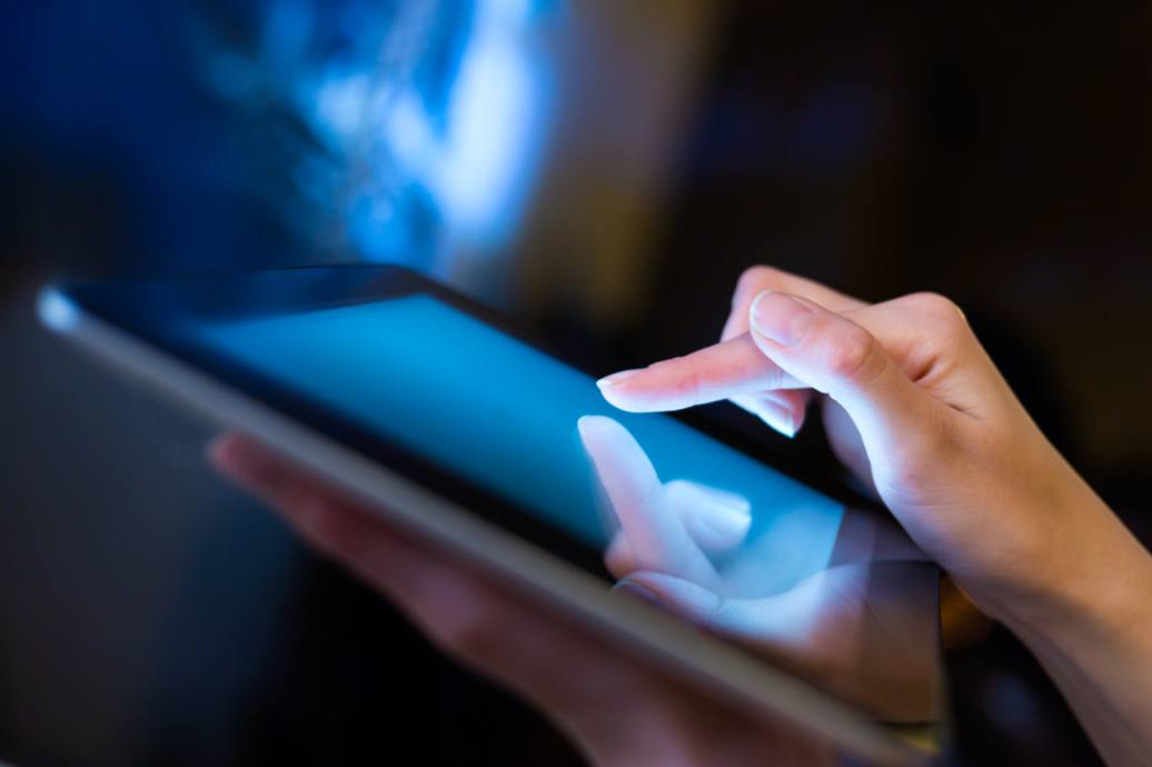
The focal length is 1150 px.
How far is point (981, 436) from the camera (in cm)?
34.1
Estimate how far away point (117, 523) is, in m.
0.344
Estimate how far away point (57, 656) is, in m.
0.378
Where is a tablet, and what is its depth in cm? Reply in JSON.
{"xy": [550, 486], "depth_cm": 25.5}
